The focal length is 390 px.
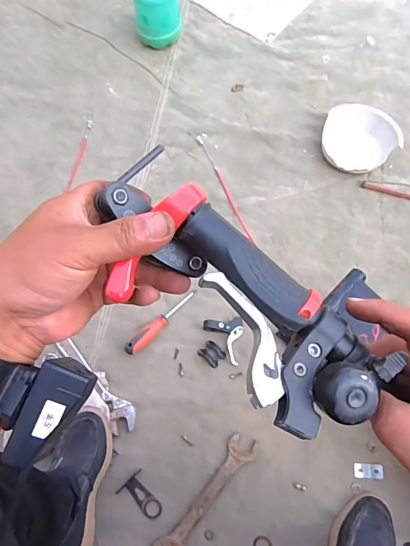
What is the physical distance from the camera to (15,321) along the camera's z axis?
22.7 cm

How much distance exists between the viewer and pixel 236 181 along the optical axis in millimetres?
982

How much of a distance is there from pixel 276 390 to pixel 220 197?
30.78 inches

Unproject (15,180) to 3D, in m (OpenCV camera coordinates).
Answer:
(-0.462, -0.222, 0.951)

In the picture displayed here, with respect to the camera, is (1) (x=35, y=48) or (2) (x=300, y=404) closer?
(2) (x=300, y=404)

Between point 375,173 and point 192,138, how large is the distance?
18.23 inches

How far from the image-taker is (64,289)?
0.736 ft

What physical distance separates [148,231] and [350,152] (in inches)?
35.00

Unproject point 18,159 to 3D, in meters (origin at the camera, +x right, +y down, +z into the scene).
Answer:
(-0.461, -0.276, 0.974)

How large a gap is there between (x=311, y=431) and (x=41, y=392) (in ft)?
0.529

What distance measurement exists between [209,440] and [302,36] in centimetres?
112.7

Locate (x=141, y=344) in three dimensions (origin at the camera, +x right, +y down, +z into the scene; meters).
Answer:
(-0.134, 0.150, 0.794)

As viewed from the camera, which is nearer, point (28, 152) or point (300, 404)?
point (300, 404)

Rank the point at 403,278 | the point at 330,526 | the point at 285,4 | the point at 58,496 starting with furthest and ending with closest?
the point at 285,4 → the point at 403,278 → the point at 330,526 → the point at 58,496

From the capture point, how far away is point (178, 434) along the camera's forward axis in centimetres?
73.2

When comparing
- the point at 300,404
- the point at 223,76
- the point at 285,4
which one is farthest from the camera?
the point at 285,4

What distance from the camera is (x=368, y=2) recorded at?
1279 millimetres

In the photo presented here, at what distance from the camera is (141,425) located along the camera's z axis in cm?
73.2

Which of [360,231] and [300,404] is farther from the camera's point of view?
[360,231]

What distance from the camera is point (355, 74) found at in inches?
45.62

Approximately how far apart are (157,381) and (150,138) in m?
0.612

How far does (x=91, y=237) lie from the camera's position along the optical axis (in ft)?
0.741

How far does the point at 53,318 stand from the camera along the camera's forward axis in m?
0.240
